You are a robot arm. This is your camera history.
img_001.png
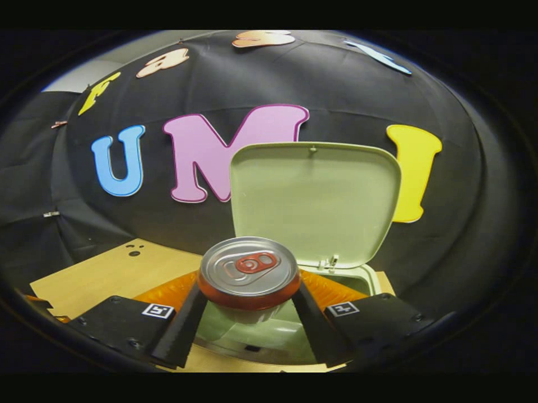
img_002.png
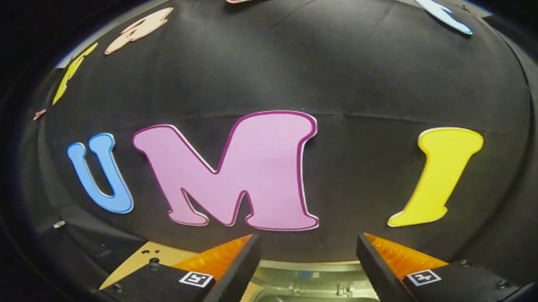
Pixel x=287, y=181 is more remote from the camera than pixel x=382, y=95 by 7.6cm.
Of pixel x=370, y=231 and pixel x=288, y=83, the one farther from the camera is pixel x=370, y=231.
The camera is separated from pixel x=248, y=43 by 28.0cm.
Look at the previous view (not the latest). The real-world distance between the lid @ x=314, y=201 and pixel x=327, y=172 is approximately 4.6cm.
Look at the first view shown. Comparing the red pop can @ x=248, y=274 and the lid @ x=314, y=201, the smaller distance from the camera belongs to the red pop can.
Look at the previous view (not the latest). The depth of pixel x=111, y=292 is 34.0cm.
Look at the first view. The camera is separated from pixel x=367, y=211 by 20.8cm.
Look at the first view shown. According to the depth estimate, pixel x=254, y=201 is 24.2cm from the camera.
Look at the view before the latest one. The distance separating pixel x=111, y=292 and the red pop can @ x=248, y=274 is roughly 64.6cm.
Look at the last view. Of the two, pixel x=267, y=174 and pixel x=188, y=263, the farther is pixel x=267, y=174.
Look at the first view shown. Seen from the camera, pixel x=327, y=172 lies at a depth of 20.4cm.
